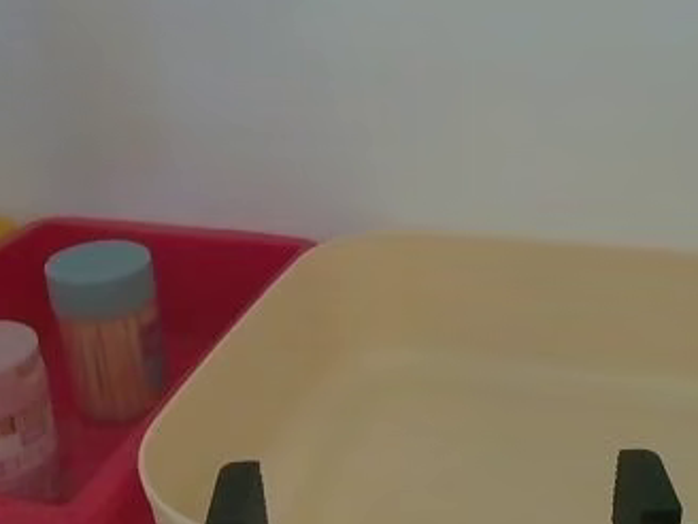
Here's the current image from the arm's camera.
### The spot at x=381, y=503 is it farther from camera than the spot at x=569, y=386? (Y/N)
N

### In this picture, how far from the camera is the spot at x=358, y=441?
about 41.7 cm

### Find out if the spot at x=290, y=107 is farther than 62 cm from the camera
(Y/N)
N

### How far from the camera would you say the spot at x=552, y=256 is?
about 44.3 cm

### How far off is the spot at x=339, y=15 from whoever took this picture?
about 43.9 cm

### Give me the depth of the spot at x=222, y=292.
about 48.6 cm

